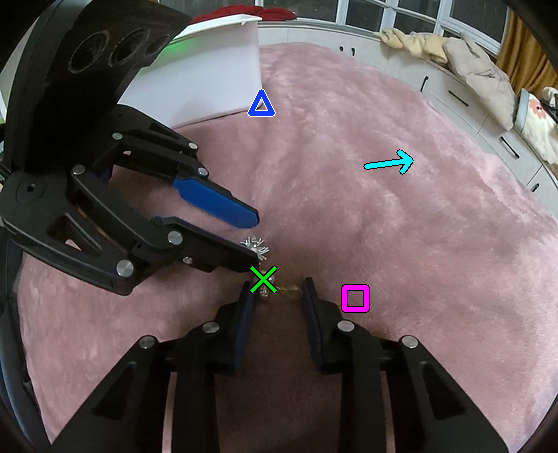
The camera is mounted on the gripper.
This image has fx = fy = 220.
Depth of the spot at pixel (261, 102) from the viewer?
19.0cm
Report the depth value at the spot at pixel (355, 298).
10.2cm
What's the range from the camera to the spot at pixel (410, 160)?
14.1cm
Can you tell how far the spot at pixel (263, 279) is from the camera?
11.3cm
